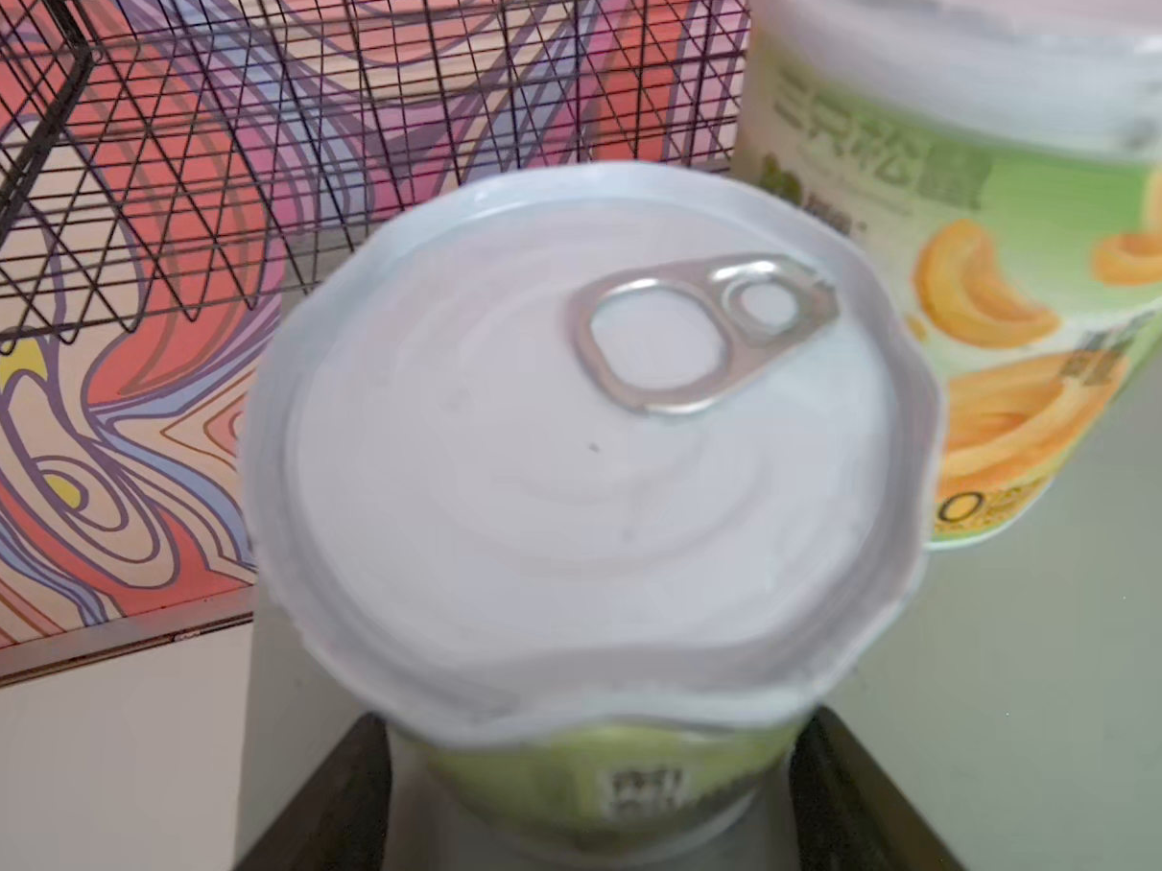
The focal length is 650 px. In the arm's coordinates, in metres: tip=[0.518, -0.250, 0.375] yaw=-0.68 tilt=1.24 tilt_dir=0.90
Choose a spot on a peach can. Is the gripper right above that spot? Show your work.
Peach can: pixel (1057, 168)
Going straight down, the gripper lands at: (581, 757)
Gap right in the picture ≈ 0.053 m
Gap up in the picture ≈ 0.034 m
Picture right, in the arm's axes = (cos(yaw), sin(yaw)) = (cos(-0.68), sin(-0.68)) = (0.778, -0.629)
Picture up, in the arm's axes = (-sin(yaw), cos(yaw)) = (0.629, 0.778)
Move = gap right × picture right + gap up × picture up = 0.053 × (0.778, -0.629) + 0.034 × (0.629, 0.778) = (0.063, -0.007) m
New position = tip + move = (0.518, -0.250) + (0.063, -0.007) = (0.581, -0.257) m
Length of the move = √(0.063² + (-0.007)²) = 0.063 m
Lined up (within 0.02 m)? 0.063 ≥ 0.02, so no
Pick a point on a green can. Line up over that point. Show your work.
Green can: pixel (558, 468)
Going straight down, the gripper lands at: (581, 757)
Gap right in the picture ≈ -0.002 m
Gap up in the picture ≈ 0.014 m
Picture right, in the arm's axes = (cos(yaw), sin(yaw)) = (cos(-0.68), sin(-0.68)) = (0.778, -0.629)
Picture up, in the arm's axes = (-sin(yaw), cos(yaw)) = (0.629, 0.778)
Move = gap right × picture right + gap up × picture up = -0.002 × (0.778, -0.629) + 0.014 × (0.629, 0.778) = (0.007, 0.012) m
New position = tip + move = (0.518, -0.250) + (0.007, 0.012) = (0.525, -0.238) m
Length of the move = √(0.007² + 0.012²) = 0.014 m
Already lined up (within 0.02 m)? 0.014 < 0.02, so yes
